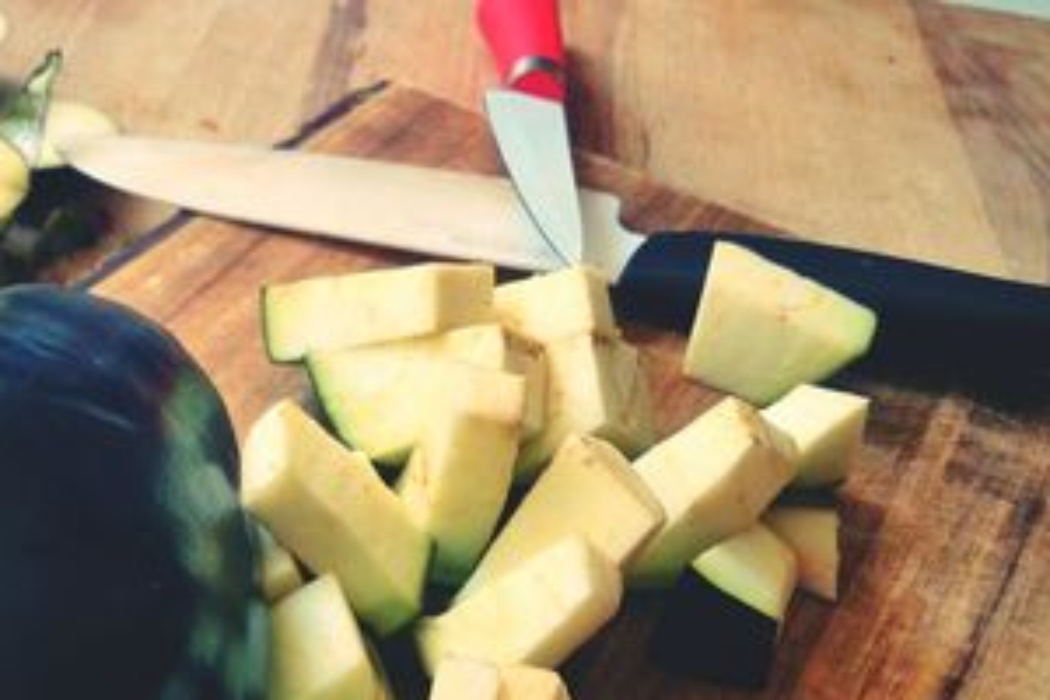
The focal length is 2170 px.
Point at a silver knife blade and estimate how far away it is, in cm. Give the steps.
Location: (351, 201)
Edge pixels: (64, 152), (638, 243)
Apparent span = √((638 − 64)² + (243 − 152)²) = 581 px
Actual span ≈ 13.8 cm
Distance = focal length × actual span ÷ apparent span = 2170 × 13.8 ÷ 581 = 51.5 cm
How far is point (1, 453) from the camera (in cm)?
35.4
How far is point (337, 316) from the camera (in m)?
0.453
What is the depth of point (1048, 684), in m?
0.427
